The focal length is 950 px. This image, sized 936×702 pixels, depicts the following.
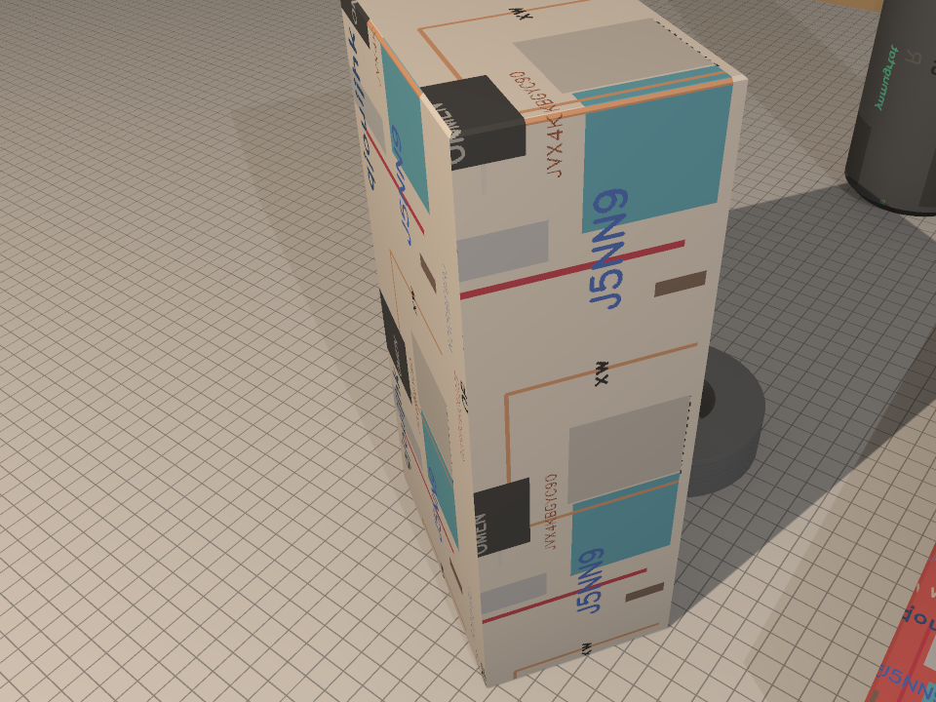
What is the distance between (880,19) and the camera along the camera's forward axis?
1.442 feet

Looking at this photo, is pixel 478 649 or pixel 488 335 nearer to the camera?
pixel 488 335

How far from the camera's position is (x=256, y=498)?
34.7 cm

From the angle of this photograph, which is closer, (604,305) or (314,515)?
(604,305)

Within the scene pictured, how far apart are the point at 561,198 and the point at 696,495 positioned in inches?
7.28

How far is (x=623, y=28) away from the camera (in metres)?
0.201

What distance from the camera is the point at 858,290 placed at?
42.6cm

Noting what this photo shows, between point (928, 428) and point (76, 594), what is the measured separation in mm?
313

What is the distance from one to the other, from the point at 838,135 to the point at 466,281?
42.3 cm

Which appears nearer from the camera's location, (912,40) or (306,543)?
(306,543)

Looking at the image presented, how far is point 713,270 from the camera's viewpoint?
0.209m

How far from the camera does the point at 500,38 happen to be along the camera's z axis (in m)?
0.200

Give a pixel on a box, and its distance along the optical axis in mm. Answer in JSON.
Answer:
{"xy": [545, 298], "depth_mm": 198}

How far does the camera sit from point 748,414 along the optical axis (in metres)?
0.341

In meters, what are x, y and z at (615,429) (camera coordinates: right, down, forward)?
(0.036, 0.019, 0.230)

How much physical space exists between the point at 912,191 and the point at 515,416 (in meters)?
0.328

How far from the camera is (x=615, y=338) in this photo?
8.33 inches

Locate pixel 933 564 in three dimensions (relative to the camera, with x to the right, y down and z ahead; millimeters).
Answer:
(134, 61, 271)
